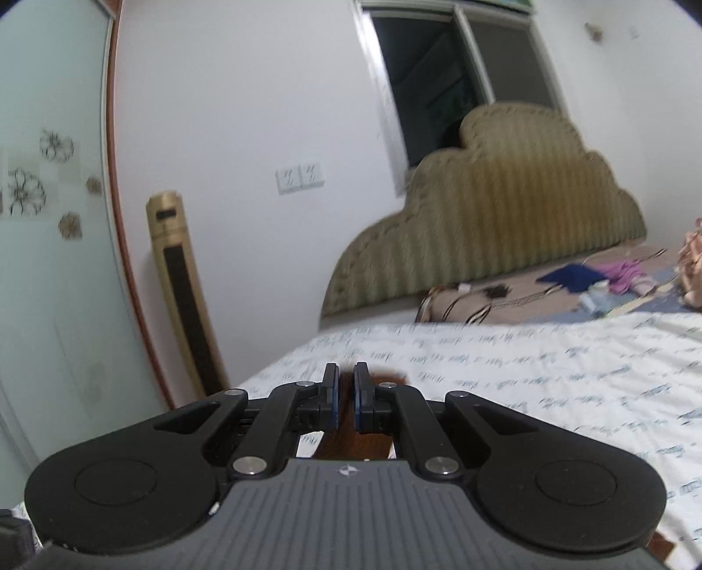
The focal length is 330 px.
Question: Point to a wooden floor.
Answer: I don't see a wooden floor.

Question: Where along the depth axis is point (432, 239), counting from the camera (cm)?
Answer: 121.9 centimetres

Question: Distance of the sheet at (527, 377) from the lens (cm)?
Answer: 46.1 centimetres

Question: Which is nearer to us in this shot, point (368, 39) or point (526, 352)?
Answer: point (526, 352)

